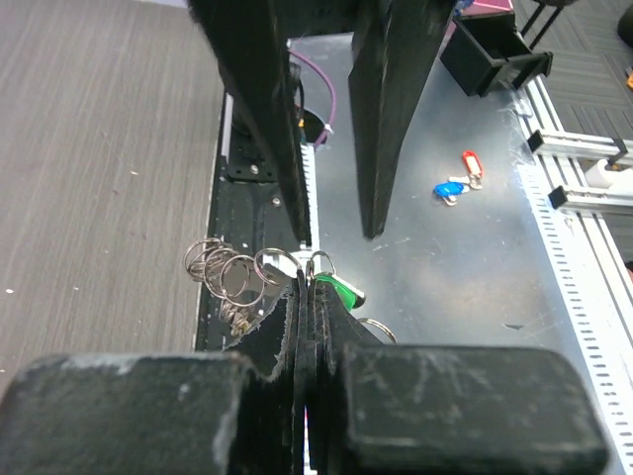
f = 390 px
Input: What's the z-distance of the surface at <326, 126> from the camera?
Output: 57.7 cm
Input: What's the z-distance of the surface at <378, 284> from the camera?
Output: 47.5 cm
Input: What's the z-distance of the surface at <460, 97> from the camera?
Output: 67.3 cm
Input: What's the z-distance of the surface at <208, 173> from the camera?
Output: 50.5 cm
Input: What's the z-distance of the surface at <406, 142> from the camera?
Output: 59.6 cm
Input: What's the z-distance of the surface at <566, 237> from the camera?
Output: 57.0 cm
